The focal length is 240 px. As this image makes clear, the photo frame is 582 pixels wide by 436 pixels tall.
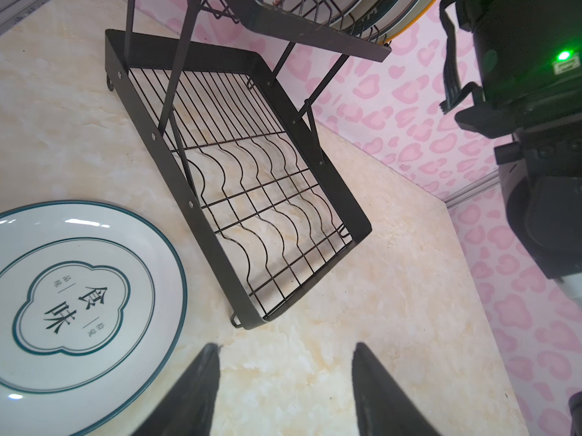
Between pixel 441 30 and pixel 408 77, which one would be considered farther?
pixel 408 77

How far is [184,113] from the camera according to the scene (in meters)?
0.409

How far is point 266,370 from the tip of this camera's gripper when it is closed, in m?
0.252

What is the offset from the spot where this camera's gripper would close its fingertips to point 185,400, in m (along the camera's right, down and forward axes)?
(-0.025, -0.005, -0.029)

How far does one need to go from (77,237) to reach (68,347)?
0.331ft

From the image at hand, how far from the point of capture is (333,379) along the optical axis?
0.355m

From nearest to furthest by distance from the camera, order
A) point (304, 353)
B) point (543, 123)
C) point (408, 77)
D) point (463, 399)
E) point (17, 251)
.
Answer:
1. point (543, 123)
2. point (17, 251)
3. point (304, 353)
4. point (463, 399)
5. point (408, 77)

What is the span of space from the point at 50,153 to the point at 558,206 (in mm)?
446

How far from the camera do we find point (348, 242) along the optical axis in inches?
18.97

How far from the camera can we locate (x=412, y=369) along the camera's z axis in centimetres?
45.1

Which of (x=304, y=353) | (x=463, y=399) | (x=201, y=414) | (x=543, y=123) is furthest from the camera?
(x=463, y=399)

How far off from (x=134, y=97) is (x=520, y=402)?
1030 millimetres

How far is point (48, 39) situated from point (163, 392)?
46.5 centimetres

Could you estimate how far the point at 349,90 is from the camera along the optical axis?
619 mm

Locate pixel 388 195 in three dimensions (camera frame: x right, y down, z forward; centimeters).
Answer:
(27.1, -5.8, 68.9)

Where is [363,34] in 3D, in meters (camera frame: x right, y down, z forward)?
(0.087, -0.206, 0.294)

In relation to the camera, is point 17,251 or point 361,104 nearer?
point 17,251

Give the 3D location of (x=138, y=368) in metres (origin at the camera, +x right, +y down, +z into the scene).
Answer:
(-0.148, 0.137, 0.233)

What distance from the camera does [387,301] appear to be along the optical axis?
1.616 feet

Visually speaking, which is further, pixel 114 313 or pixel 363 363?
pixel 114 313

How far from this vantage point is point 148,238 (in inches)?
11.03

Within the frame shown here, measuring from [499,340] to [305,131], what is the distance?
77.6cm

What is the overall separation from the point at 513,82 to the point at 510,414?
2.447ft

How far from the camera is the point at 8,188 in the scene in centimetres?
24.2

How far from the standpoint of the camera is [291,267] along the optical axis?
394mm

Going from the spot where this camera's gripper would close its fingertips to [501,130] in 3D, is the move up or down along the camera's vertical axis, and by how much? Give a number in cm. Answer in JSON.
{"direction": "up", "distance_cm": 9.9}

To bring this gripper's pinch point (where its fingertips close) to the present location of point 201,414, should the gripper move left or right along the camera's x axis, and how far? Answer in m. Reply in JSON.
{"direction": "left", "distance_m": 0.024}
